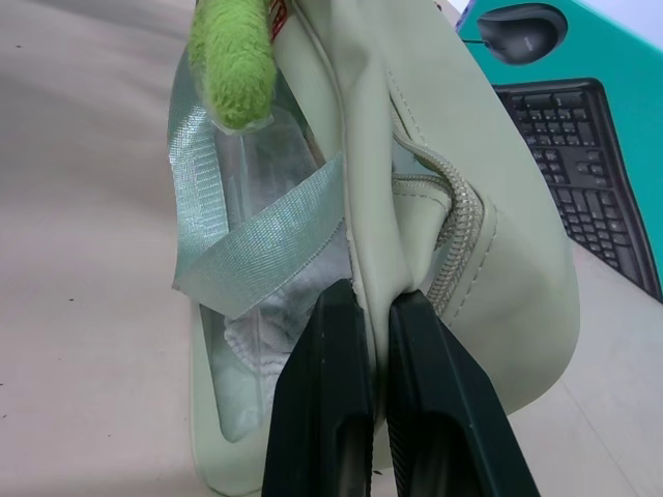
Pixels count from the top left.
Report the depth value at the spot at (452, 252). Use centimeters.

About 9.1 centimeters from the camera.

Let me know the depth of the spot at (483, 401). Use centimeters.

I'd say 6.4 centimeters.

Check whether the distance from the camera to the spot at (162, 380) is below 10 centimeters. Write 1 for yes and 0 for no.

0

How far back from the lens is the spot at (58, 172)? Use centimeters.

24.2 centimeters, roughly.

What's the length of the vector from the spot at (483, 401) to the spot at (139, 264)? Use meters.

0.205 meters or so.

